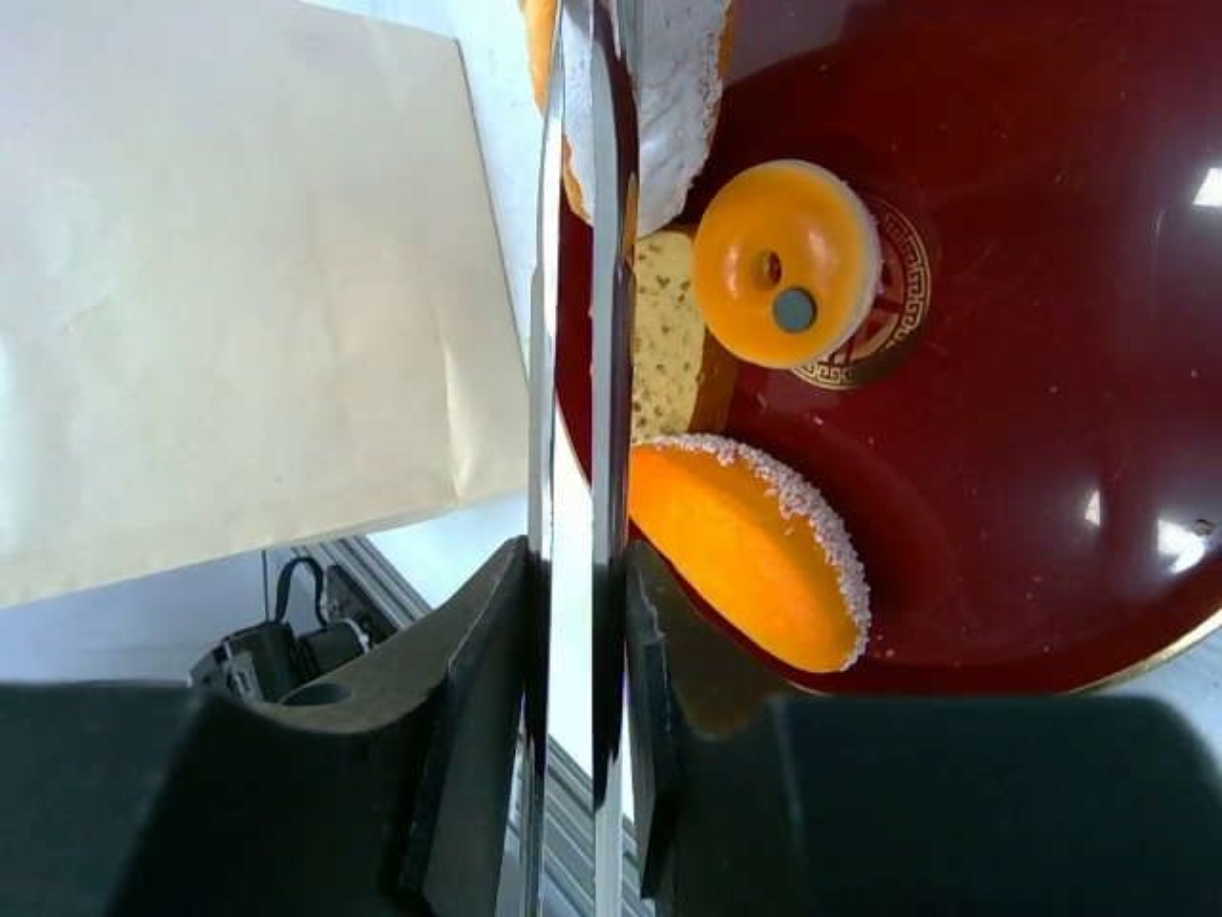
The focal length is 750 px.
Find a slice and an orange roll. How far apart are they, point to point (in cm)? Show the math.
Slice: pixel (665, 352), depth: about 31.1 cm
Orange roll: pixel (745, 543), depth: about 26.1 cm
Gap across the image: about 7.8 cm
Depth gap = 31.1 - 26.1 = 5.0 cm
Distance = sqrt(gap across the image^2 + depth gap^2) = sqrt(7.8^2 + 5.0^2) = 9.3 cm
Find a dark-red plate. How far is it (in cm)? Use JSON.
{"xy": [1032, 383], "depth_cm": 23.0}
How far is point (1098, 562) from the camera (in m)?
0.23
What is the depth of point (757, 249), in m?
0.26
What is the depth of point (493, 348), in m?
0.42
